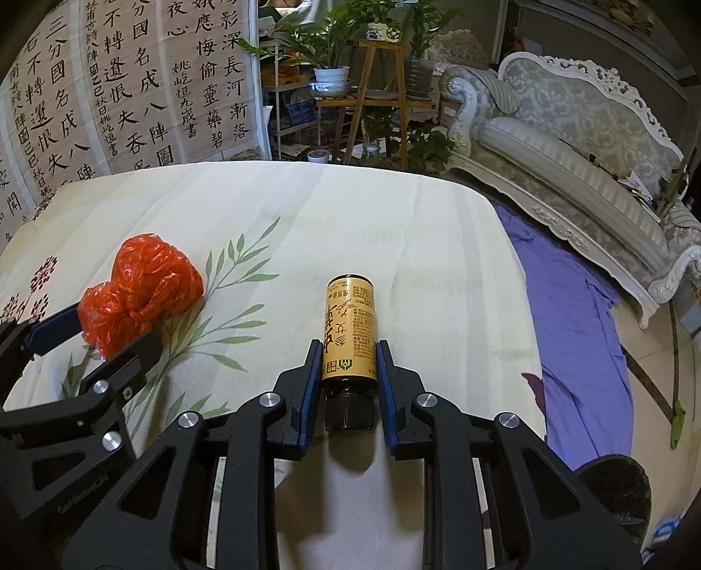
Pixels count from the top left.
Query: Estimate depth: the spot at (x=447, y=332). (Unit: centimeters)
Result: 13 cm.
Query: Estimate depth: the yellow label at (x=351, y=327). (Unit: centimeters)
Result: 11 cm.
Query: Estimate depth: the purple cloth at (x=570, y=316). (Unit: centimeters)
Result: 87 cm.
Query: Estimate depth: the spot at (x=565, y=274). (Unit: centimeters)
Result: 102 cm.
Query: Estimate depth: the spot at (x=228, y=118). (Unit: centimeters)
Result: 80 cm.
